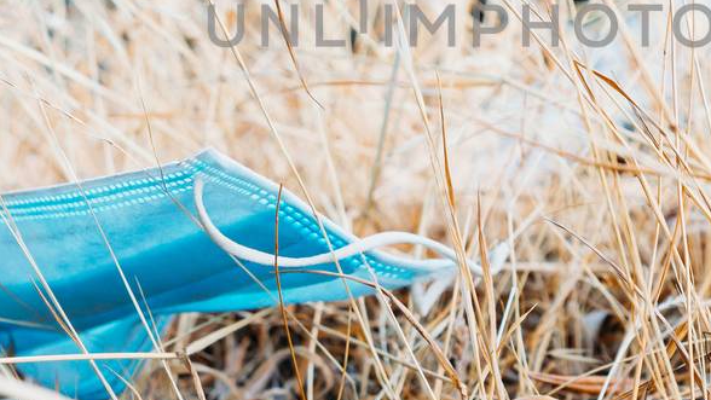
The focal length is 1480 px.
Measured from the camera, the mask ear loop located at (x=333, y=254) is 40.9 centimeters away.
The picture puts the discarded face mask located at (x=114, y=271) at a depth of 45.4 centimeters.
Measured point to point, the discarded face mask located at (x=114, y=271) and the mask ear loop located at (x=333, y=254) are 8.6 centimeters apart.
